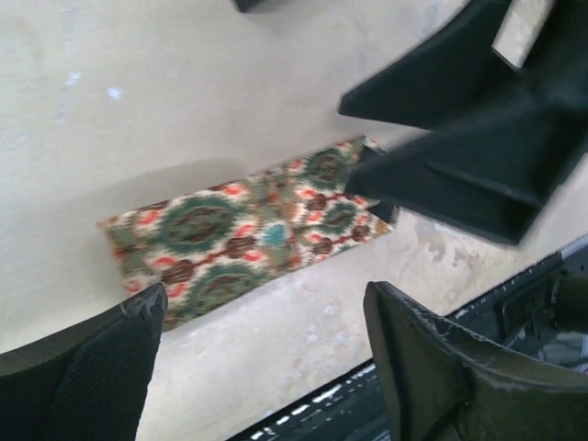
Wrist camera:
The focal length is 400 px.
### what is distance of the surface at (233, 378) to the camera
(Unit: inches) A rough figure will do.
10 in

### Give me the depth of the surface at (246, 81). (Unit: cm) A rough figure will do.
26 cm

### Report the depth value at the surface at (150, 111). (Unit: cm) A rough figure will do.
24 cm

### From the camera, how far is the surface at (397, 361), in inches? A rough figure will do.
5 in

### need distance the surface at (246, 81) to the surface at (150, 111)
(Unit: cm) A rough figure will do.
7 cm

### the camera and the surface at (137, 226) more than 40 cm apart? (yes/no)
no

